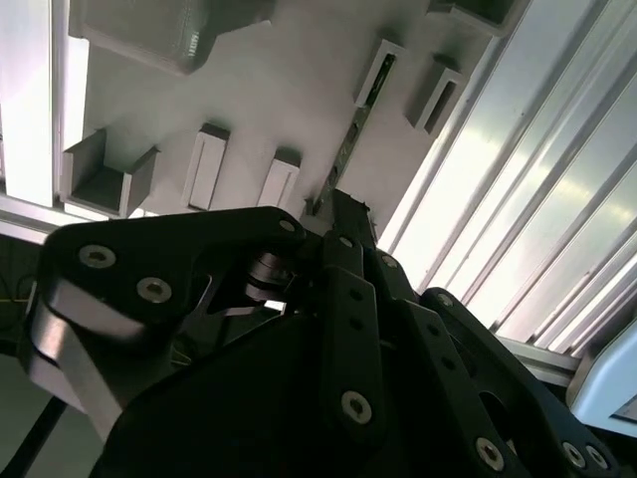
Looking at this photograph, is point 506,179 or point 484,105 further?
point 506,179

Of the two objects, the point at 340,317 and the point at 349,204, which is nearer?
the point at 340,317

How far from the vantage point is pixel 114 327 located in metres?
0.068

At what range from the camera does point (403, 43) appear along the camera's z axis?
0.217 metres

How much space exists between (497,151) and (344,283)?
20.5 centimetres

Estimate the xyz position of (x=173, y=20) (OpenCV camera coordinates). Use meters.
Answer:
(-0.033, -0.050, 0.091)

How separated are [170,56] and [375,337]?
82 mm

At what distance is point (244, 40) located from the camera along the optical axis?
21.7cm

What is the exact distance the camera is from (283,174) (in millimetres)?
248

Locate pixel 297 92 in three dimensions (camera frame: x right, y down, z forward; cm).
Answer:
(-1.2, -8.4, 23.1)

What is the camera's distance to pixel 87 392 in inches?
2.76

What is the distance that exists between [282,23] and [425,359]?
0.196 metres

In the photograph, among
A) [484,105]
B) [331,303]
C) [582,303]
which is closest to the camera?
[331,303]

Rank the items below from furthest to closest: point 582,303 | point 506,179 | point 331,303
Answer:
point 582,303
point 506,179
point 331,303

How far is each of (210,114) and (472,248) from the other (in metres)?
0.208

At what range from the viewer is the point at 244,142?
0.812 ft

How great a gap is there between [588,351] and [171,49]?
1.307 ft

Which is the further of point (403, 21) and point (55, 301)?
point (403, 21)

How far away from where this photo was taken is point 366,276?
4.99 inches

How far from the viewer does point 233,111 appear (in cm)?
23.7

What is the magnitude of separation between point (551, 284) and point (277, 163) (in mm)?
238

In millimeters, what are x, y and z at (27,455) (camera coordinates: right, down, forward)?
(-745, 565, 1004)

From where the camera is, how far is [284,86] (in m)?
0.230
